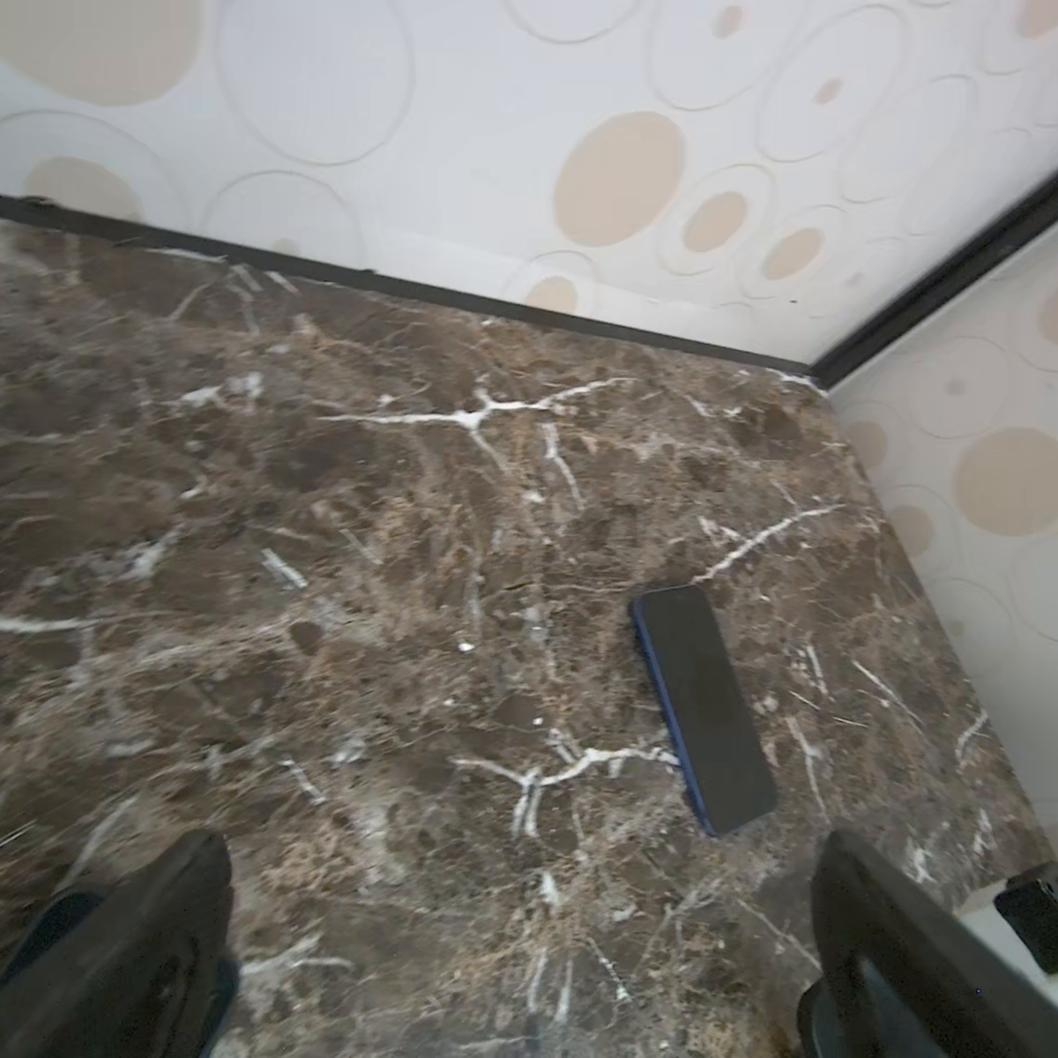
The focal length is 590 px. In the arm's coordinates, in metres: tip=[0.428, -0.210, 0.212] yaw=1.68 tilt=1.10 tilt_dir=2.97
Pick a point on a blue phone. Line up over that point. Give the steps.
Blue phone: at (724, 765)
Where the gripper would land: (282, 907)
Error right in the picture ≈ 0.257 m
Error up in the picture ≈ 0.073 m
Picture right, in the arm's axes = (cos(yaw), sin(yaw)) = (cos(1.68), sin(1.68)) = (-0.109, 0.994)
Picture up, in the arm's axes = (-sin(yaw), cos(yaw)) = (-0.994, -0.109)
Move = error right × picture right + error up × picture up = 0.257 × (-0.109, 0.994) + 0.073 × (-0.994, -0.109) = (-0.101, 0.248) m
New position = tip + move = (0.428, -0.210) + (-0.101, 0.248) = (0.327, 0.038) m
Distance to move = √((-0.101)² + 0.248²) = 0.268 m
Already lined up (within 0.02 m)? 0.268 ≥ 0.02, so no
